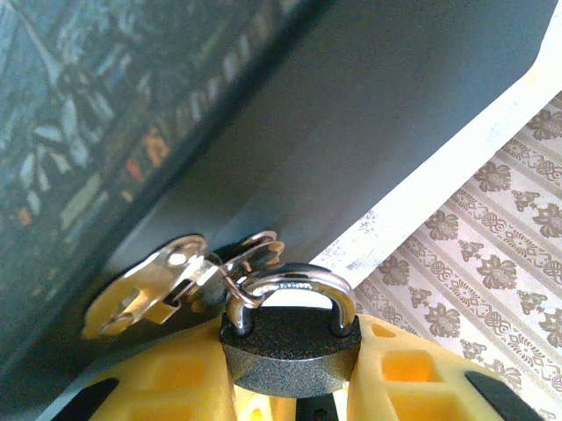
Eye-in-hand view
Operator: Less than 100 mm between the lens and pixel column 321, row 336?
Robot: yes
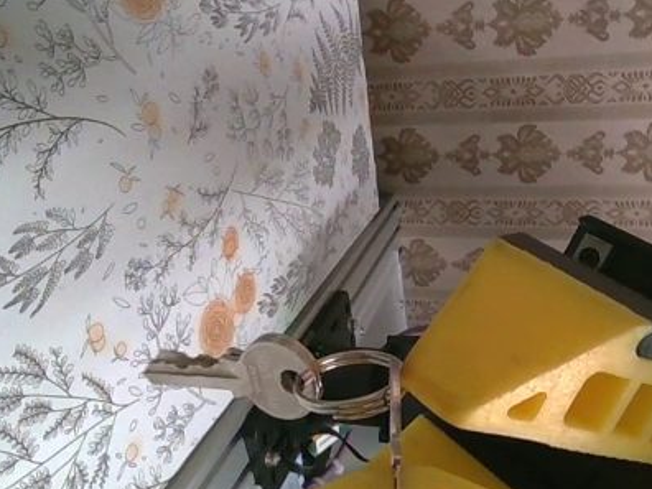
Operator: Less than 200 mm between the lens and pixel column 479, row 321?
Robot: yes
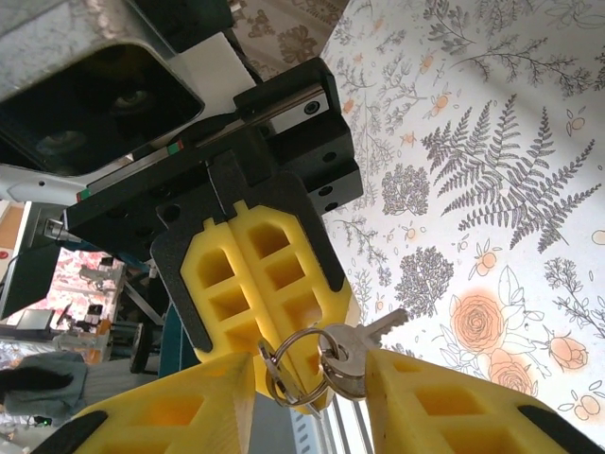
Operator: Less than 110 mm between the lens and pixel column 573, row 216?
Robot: no
